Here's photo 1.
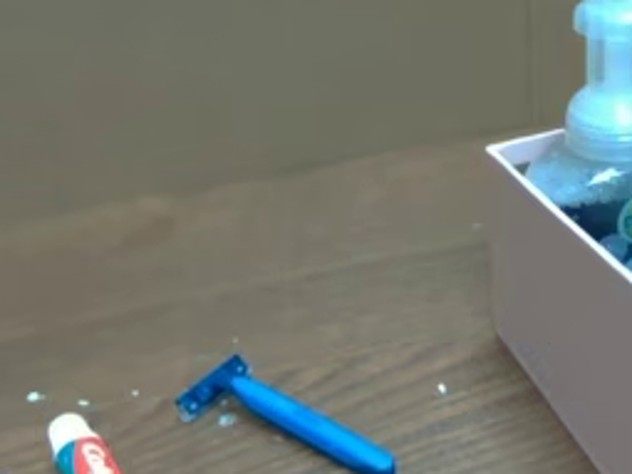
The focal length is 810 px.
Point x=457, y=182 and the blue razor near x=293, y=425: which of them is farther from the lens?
point x=457, y=182
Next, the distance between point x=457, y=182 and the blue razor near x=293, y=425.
about 10.4 inches
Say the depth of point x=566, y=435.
about 13.2 inches
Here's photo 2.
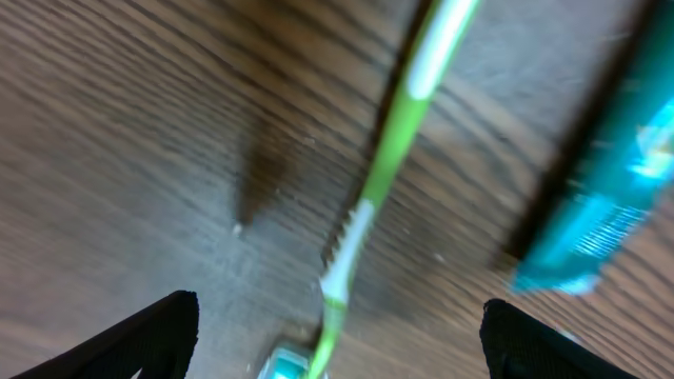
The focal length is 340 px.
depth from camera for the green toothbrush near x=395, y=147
about 3.6 inches
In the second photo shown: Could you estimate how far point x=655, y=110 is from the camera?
about 3.1 inches
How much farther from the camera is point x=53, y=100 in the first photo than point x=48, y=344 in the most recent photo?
17.5 inches
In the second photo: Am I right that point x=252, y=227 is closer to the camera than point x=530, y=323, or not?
no
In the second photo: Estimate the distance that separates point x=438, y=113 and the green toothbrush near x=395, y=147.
about 0.7 inches
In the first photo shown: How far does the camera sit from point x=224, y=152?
about 24.3 inches
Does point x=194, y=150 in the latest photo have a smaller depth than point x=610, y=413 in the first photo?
yes
